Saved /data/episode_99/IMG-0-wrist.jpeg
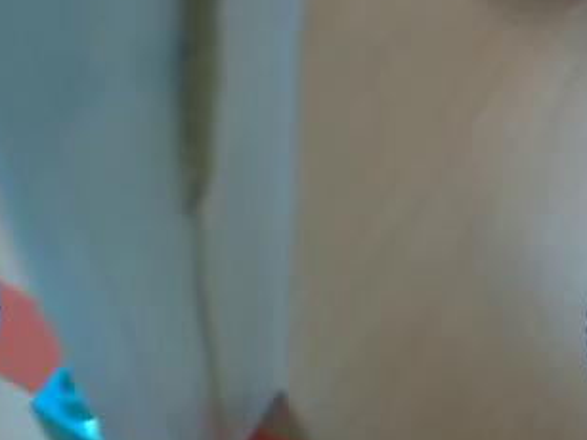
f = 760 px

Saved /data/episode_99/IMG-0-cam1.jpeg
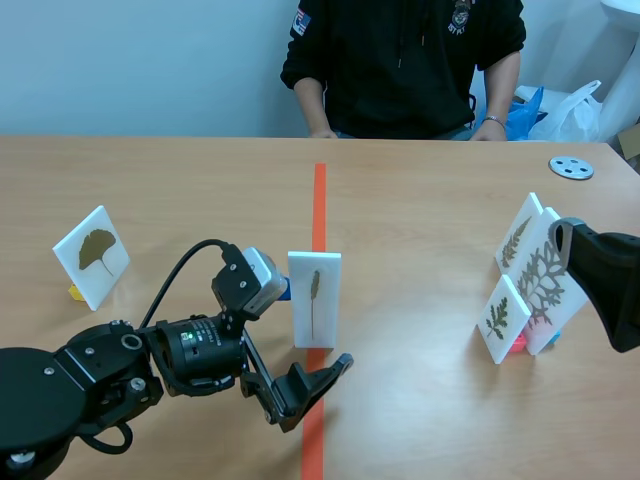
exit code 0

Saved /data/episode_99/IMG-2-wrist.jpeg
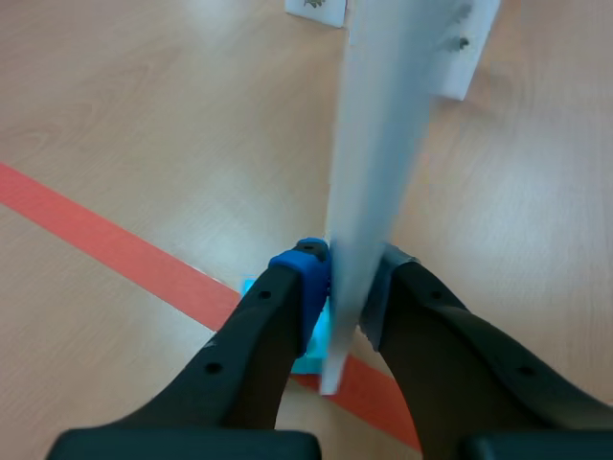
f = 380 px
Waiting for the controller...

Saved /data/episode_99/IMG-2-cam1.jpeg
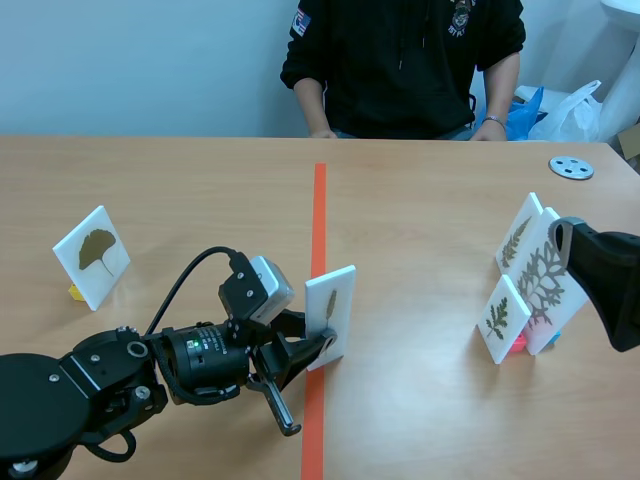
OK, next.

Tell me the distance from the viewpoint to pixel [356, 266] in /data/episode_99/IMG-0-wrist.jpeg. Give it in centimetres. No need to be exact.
Close to 19 centimetres.

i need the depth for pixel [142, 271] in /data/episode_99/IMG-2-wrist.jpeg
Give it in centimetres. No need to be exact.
The camera is 18 centimetres from pixel [142, 271] in /data/episode_99/IMG-2-wrist.jpeg.

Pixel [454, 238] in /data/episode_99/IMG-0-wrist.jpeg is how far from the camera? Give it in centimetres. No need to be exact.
Close to 20 centimetres.

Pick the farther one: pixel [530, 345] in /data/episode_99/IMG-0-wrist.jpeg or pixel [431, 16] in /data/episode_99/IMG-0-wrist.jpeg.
My answer is pixel [431, 16] in /data/episode_99/IMG-0-wrist.jpeg.

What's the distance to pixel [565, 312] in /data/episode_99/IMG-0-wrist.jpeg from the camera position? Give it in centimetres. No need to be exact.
19 centimetres or so.

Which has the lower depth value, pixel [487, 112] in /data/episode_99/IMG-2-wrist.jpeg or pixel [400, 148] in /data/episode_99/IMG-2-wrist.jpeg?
Pixel [400, 148] in /data/episode_99/IMG-2-wrist.jpeg.

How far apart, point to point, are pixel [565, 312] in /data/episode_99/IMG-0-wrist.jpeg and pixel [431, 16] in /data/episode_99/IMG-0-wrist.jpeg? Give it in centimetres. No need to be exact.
They're about 12 centimetres apart.

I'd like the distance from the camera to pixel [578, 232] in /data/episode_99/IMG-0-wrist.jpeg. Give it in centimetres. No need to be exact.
The depth is 20 centimetres.

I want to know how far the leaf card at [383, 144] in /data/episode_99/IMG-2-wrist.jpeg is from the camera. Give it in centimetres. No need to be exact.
I'd say 7 centimetres.

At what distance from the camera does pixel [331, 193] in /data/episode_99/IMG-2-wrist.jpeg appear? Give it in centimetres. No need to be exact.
Estimated at 20 centimetres.

